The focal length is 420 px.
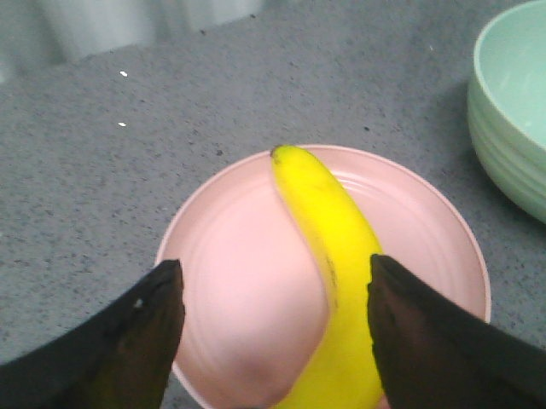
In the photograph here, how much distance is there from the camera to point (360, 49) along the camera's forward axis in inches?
17.58

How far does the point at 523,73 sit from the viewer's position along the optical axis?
1.069 ft

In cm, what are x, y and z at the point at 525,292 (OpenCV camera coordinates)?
(15.9, 6.6, 26.8)

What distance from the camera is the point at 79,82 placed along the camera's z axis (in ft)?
1.415

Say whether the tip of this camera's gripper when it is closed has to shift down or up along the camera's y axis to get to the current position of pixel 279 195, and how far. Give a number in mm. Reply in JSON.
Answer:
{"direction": "up", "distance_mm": 27}

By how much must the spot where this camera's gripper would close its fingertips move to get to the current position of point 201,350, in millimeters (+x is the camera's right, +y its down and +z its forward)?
(-40, 58, 120)

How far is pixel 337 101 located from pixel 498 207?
16.4 cm

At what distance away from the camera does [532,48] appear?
313mm

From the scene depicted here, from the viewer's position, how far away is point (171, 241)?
27.1 cm

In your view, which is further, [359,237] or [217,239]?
[217,239]

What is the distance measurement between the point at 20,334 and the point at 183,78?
0.879 feet

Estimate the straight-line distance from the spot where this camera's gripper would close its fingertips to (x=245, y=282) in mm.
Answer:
162

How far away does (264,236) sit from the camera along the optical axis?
296 mm

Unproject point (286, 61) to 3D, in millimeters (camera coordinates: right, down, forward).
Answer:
(13, -131, 439)

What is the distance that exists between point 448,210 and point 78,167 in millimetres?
288

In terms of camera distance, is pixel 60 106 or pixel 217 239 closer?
pixel 217 239

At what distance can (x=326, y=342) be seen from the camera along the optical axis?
0.710 feet

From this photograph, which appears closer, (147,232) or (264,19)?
(147,232)

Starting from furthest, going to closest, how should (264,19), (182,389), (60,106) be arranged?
(264,19) > (60,106) > (182,389)

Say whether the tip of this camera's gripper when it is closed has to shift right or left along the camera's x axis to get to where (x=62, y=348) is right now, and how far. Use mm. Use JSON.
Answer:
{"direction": "left", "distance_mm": 34}

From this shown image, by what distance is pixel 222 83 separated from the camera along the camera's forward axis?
0.419 meters

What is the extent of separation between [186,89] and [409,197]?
0.241 meters

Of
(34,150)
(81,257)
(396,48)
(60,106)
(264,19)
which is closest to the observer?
(81,257)

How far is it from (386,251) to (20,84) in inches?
15.49

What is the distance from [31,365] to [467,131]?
0.366 metres

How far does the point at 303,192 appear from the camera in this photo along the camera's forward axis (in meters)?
0.269

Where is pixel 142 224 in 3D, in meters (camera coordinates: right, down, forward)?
(-0.097, 0.027, 0.312)
